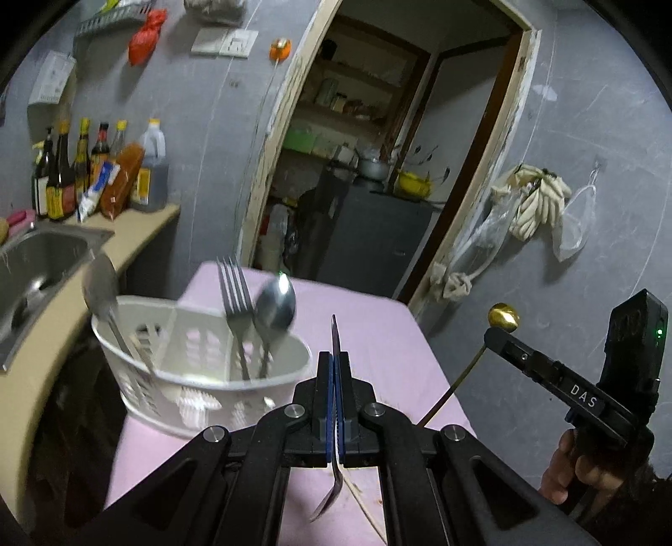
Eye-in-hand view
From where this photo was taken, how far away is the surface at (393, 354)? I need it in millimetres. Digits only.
446
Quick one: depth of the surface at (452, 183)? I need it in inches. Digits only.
44.5
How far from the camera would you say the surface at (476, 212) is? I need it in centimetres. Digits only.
81.2
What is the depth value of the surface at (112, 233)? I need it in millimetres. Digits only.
416
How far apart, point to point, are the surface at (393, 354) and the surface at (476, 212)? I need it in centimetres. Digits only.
69.1
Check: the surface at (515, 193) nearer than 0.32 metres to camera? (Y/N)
N
